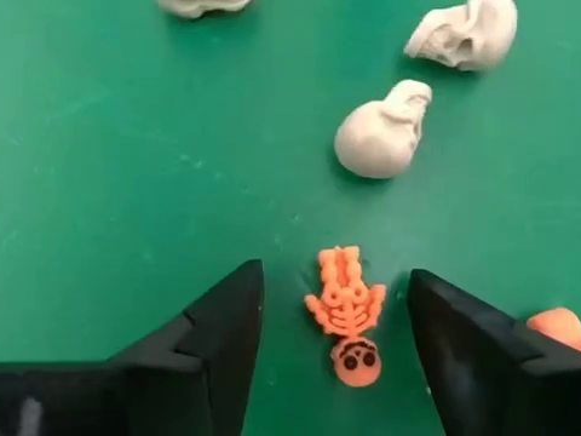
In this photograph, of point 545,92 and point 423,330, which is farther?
point 545,92

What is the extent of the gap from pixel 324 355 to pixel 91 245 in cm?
7.5

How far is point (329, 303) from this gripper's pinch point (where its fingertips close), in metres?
0.006

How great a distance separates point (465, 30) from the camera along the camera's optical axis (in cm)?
11.6

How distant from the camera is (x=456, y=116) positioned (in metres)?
0.13

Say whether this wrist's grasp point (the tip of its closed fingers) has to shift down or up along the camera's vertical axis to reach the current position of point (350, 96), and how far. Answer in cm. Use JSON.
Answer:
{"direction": "up", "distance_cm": 5.9}

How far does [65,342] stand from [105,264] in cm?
2.3

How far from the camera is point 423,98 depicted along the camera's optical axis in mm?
114

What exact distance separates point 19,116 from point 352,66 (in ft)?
0.36

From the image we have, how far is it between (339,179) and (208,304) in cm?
6.0

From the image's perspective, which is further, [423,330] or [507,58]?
[507,58]

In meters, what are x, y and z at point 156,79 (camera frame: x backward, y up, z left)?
(-0.128, 0.045, 0.044)

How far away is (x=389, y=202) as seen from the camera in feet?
0.39

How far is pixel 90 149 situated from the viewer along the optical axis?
12.2cm

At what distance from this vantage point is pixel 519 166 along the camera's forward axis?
0.12 m

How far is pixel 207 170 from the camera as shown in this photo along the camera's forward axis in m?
0.12

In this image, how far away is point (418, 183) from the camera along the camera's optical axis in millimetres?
121

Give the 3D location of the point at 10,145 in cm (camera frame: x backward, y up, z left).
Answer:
(-12.1, 2.2, 8.7)

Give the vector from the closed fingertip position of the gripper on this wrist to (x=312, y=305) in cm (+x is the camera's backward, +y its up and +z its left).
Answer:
(0.2, -0.5, 0.6)

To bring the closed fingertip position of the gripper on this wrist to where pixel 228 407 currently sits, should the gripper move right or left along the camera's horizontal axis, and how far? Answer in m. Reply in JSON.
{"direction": "left", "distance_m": 0.024}

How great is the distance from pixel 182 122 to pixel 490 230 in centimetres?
10.1

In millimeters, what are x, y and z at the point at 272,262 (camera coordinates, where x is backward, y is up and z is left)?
(-114, -13, 5)

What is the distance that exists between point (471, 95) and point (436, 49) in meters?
0.02

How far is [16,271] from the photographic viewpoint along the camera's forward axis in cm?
11.3
